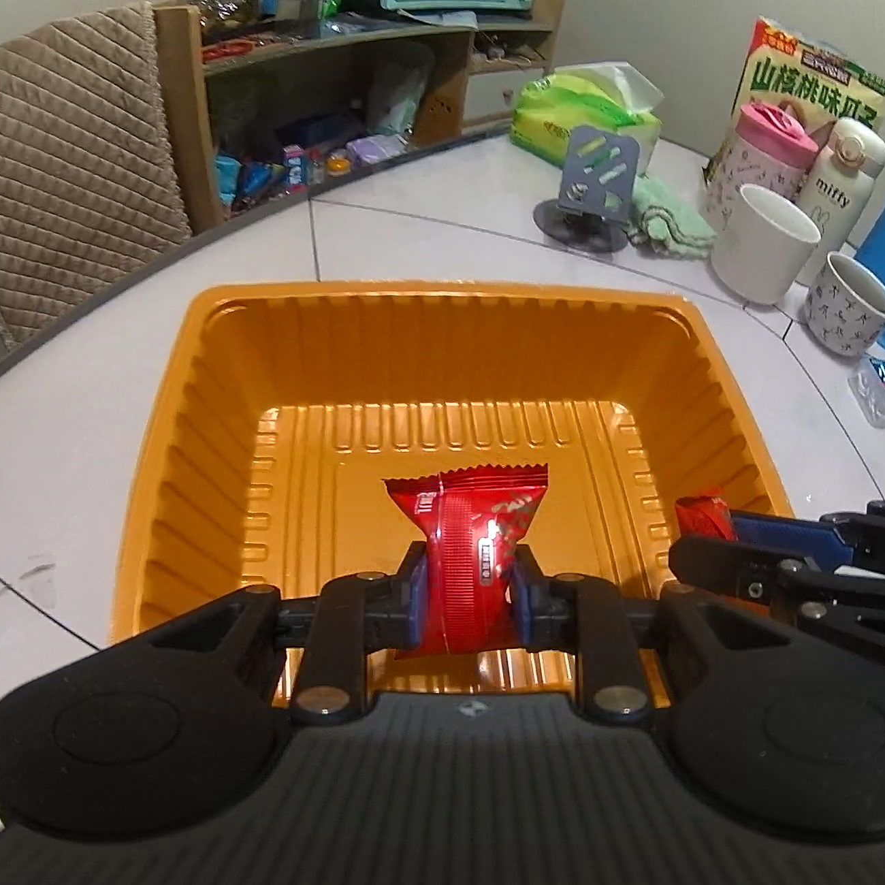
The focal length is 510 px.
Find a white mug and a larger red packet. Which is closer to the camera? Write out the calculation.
White mug: pixel (764, 251), depth ≈ 35.1 cm
Larger red packet: pixel (469, 537), depth ≈ 14.1 cm
Comparison: 14.1 < 35.1
Closer to the camera: larger red packet
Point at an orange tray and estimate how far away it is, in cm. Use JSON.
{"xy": [164, 436], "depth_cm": 17.6}
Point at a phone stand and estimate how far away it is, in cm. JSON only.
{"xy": [588, 191], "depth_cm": 36.7}
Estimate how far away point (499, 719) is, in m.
0.057
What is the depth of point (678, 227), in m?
0.405
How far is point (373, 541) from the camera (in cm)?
23.3
